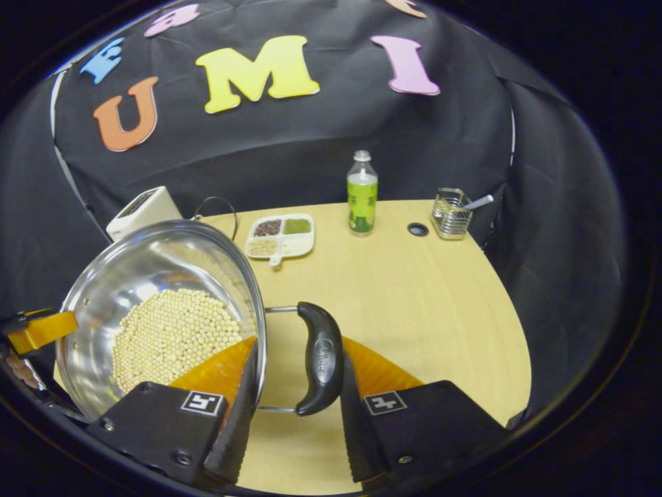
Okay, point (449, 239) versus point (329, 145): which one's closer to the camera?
Point (449, 239)

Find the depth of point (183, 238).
188mm

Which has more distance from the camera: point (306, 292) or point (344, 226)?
Point (344, 226)

